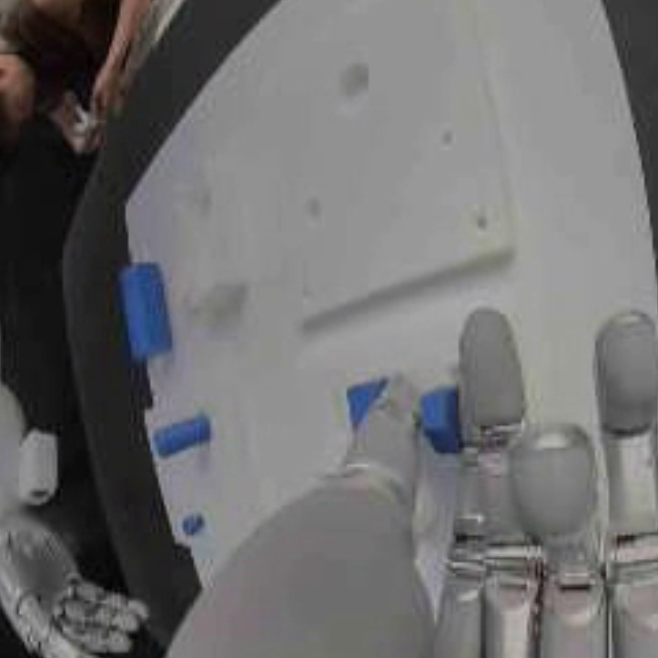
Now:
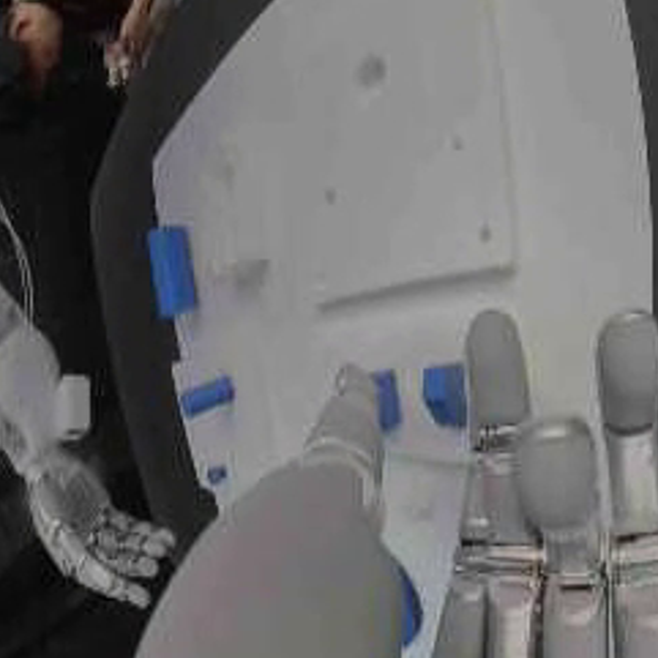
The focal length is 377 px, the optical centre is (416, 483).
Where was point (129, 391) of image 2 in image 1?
[101, 450]
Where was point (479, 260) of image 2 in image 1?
[474, 250]
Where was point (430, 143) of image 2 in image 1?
[418, 142]
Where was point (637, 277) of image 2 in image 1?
[635, 250]
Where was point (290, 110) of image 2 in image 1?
[271, 129]
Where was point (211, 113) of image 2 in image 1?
[188, 144]
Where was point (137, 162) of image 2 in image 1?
[110, 208]
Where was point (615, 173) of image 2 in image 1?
[605, 153]
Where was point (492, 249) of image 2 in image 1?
[489, 236]
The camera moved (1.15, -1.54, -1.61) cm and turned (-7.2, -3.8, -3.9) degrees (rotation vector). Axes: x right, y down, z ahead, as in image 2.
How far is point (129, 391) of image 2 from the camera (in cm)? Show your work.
In image 1: (101, 450)
Lens distortion: too large to triangulate
Estimated depth ≈ 54.5 cm
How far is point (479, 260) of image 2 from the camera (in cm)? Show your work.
In image 1: (474, 250)
Lens distortion: too large to triangulate
Estimated depth ≈ 13.8 cm
